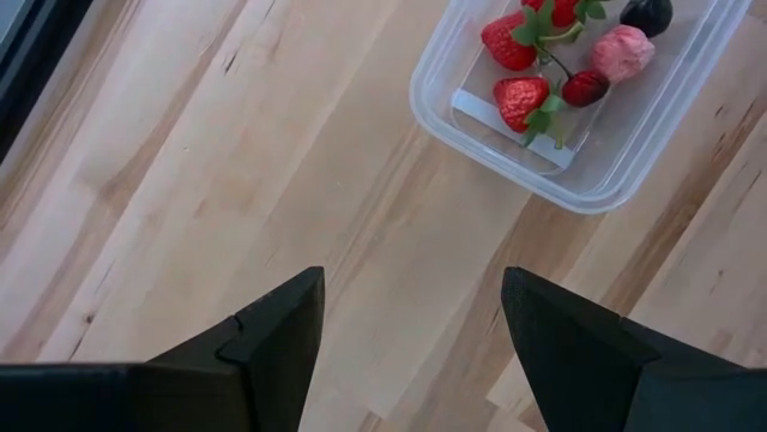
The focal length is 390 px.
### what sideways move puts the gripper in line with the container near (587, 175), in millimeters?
right: 112

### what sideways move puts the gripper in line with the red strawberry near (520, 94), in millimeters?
right: 63

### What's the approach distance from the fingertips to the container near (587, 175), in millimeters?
135

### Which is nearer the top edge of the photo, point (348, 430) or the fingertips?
the fingertips

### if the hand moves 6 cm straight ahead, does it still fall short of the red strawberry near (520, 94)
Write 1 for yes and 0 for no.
1

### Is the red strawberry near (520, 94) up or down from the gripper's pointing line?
up

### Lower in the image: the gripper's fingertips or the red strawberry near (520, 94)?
the gripper's fingertips

